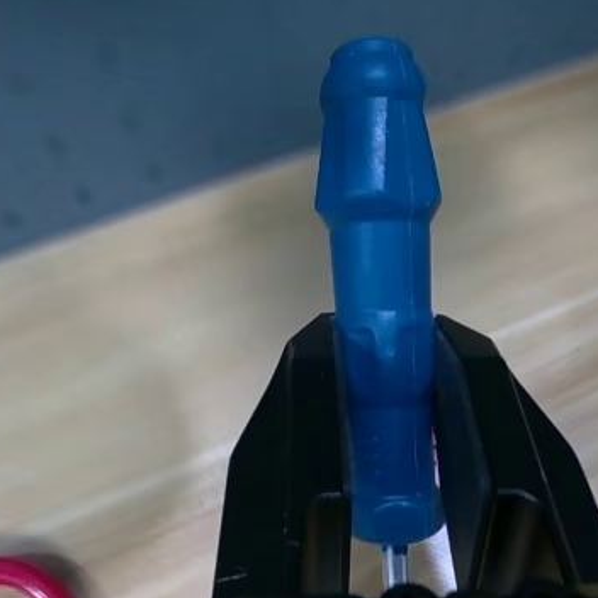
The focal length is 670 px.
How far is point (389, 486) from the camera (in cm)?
12.1
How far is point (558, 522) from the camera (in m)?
0.08
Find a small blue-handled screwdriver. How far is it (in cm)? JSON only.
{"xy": [377, 301], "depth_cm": 11.9}
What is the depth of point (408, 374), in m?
0.12
